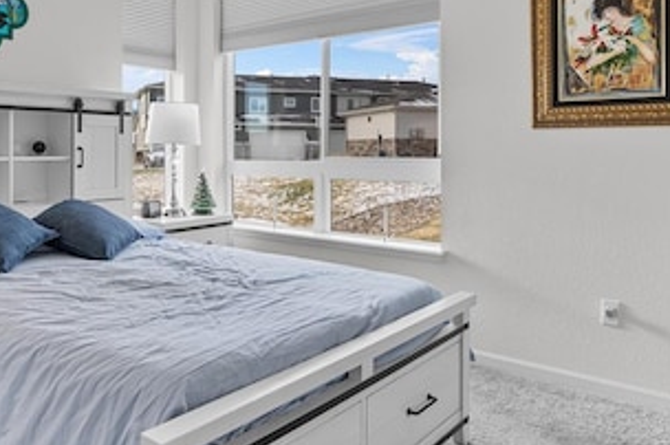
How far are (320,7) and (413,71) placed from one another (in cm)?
76

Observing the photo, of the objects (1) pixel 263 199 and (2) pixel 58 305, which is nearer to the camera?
(2) pixel 58 305

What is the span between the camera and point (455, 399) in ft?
8.42

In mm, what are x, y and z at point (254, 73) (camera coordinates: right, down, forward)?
(-603, -1096, 4532)

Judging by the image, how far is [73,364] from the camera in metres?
1.53

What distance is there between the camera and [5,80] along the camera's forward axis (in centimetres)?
336

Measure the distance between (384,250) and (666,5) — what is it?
1.87 metres

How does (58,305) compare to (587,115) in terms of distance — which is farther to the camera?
(587,115)

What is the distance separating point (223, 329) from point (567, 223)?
6.87 ft

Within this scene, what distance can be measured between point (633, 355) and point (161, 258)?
2195mm

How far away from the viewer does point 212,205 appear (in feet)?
14.3

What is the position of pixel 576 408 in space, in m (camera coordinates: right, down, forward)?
(1.04, 0.81, 3.14)

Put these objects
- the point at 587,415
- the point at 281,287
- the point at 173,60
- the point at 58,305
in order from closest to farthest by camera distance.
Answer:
the point at 58,305 < the point at 281,287 < the point at 587,415 < the point at 173,60

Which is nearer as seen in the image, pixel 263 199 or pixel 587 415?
pixel 587 415

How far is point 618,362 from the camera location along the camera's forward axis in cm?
326

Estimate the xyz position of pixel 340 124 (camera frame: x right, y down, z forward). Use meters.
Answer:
(0.01, -0.65, 4.17)

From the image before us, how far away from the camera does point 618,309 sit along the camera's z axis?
10.6 feet

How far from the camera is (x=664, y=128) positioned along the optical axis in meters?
3.06

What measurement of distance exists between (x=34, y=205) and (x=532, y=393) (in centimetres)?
278

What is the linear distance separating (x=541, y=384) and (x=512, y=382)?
13 cm

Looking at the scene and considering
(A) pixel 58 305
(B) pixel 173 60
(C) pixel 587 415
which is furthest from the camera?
(B) pixel 173 60

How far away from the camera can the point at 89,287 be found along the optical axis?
2.24 m

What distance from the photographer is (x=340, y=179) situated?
13.7ft
